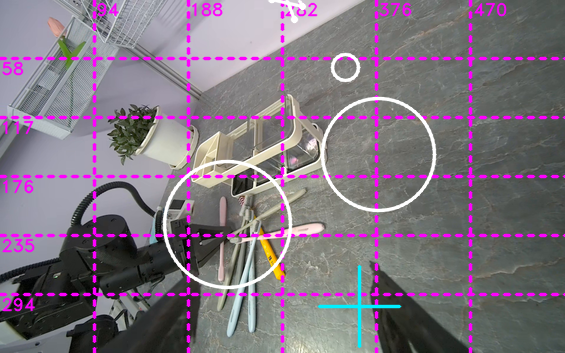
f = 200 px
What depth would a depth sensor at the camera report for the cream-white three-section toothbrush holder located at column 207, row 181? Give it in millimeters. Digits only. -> 364
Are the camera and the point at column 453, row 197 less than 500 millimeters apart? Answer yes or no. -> Yes
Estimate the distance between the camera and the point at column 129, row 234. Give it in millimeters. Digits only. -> 284
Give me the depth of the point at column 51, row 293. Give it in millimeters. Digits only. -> 246
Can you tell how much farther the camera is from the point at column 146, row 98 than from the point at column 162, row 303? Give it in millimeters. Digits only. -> 676
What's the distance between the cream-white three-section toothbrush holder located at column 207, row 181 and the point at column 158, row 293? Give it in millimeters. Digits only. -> 359
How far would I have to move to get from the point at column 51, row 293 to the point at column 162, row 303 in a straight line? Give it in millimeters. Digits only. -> 312
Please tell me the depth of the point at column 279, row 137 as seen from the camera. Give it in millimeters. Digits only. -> 284
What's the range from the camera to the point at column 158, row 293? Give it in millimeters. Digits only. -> 509
